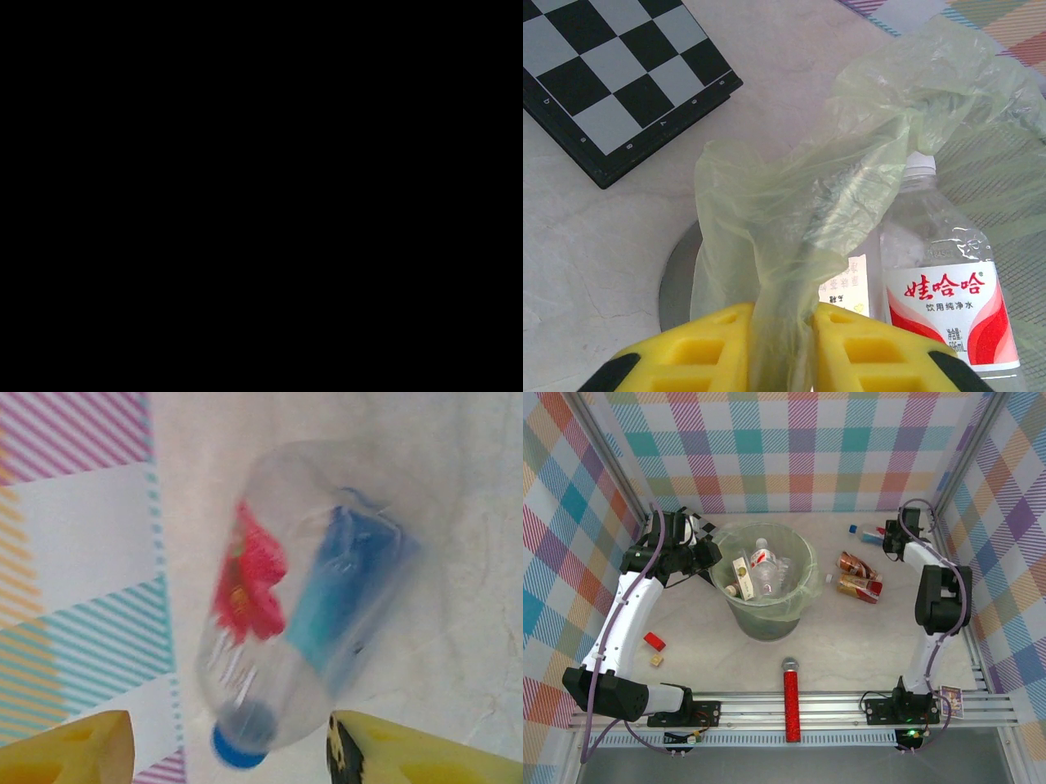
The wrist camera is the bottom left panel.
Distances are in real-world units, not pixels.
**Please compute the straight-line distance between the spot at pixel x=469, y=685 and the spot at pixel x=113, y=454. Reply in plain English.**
It's about 9 inches.

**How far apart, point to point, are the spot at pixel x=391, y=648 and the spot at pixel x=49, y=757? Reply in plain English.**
Close to 6 inches.

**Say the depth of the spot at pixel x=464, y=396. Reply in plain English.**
About 5 inches.

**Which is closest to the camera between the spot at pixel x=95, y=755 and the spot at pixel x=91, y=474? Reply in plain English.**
Should be the spot at pixel x=95, y=755.

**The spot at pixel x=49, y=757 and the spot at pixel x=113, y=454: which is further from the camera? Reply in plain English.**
It's the spot at pixel x=113, y=454.

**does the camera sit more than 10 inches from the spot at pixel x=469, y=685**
No

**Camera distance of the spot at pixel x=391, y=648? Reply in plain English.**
Roughly 7 inches from the viewpoint.

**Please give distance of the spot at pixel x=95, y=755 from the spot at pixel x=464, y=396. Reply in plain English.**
It's about 5 inches.

